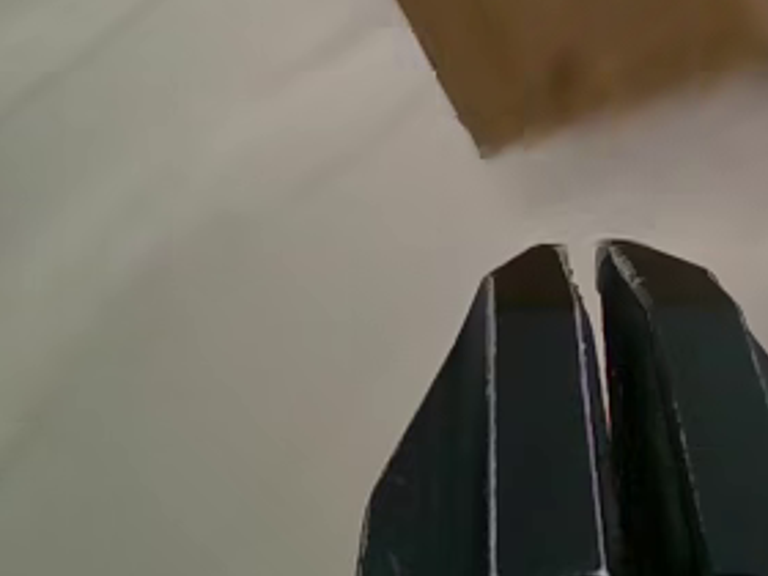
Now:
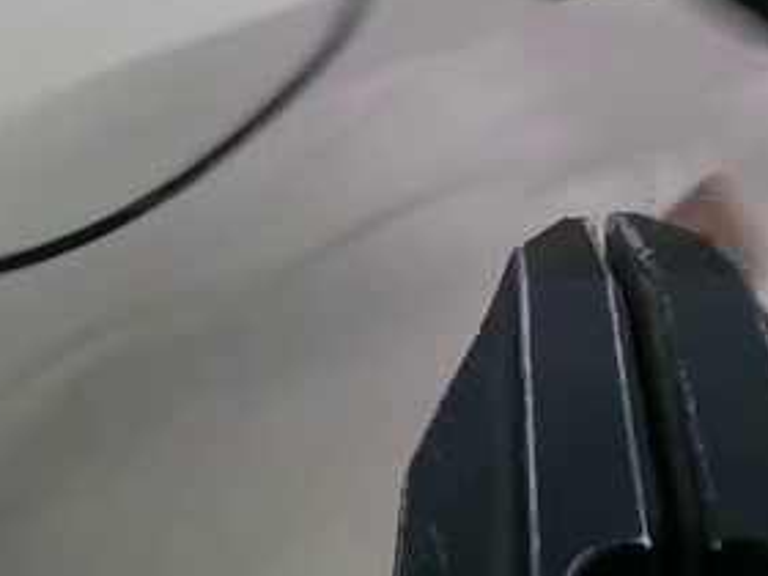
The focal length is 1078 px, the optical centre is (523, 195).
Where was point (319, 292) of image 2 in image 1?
out of view
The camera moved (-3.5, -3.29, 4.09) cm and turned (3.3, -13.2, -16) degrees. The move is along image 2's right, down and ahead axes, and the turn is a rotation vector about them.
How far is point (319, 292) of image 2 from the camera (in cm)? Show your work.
In image 1: out of view, so can't triangulate
Depth by eye ≈ 30.6 cm
